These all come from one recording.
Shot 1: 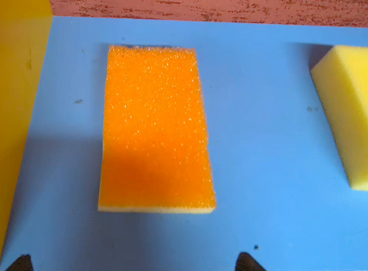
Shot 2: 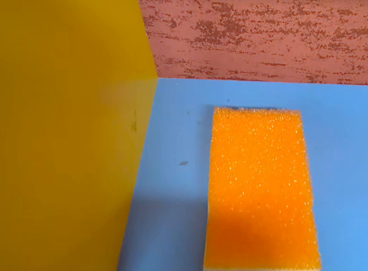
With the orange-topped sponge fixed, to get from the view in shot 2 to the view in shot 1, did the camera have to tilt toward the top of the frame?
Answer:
no
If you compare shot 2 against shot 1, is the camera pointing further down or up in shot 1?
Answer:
down
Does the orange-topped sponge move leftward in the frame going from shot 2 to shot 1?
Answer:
yes
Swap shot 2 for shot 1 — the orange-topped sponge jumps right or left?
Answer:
left
